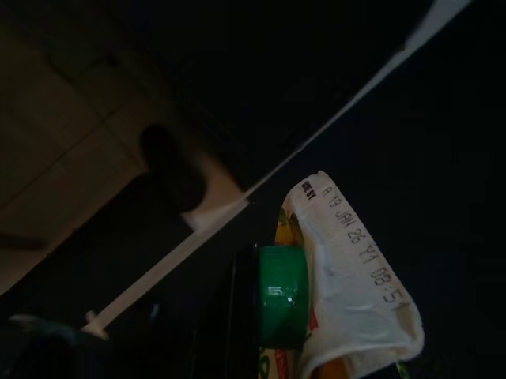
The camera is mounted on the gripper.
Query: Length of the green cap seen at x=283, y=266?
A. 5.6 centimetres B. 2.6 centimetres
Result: B. 2.6 centimetres
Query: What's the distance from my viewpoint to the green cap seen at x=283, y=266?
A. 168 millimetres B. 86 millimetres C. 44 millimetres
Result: B. 86 millimetres
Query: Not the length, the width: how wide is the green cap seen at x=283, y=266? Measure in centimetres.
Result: 1.2 centimetres
